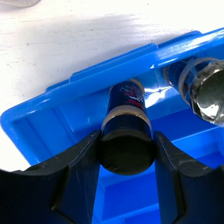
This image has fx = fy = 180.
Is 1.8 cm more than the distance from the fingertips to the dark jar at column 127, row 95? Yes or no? No.
